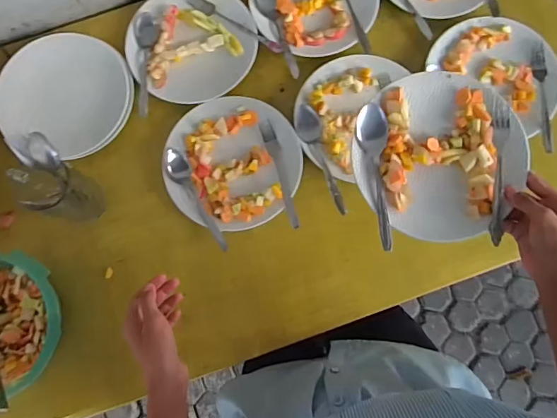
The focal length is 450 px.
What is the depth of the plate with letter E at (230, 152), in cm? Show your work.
Endpoints: (161, 172), (303, 172)
Physical span ≈ 21.1 cm
Span in pixels = 303 - 161 = 142 px
Depth = focal length · physical span / span in pixels = 450 · 21.1 / 142 = 66.9 cm
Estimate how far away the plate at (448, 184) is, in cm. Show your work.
Endpoints: (351, 156), (530, 156)
Physical span ≈ 21.1 cm
Span in pixels = 530 - 351 = 179 px
Depth = focal length · physical span / span in pixels = 450 · 21.1 / 179 = 53.0 cm
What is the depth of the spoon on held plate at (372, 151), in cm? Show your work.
Endpoints: (378, 102), (383, 248)
Physical span ≈ 16.9 cm
Span in pixels = √((383 - 378)² + (248 - 102)²) = 146 px
Depth = focal length · physical span / span in pixels = 450 · 16.9 / 146 = 52.1 cm
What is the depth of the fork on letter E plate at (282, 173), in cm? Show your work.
Endpoints: (264, 120), (299, 227)
Physical span ≈ 16.7 cm
Span in pixels = √((299 - 264)² + (227 - 120)²) = 113 px
Depth = focal length · physical span / span in pixels = 450 · 16.7 / 113 = 66.5 cm
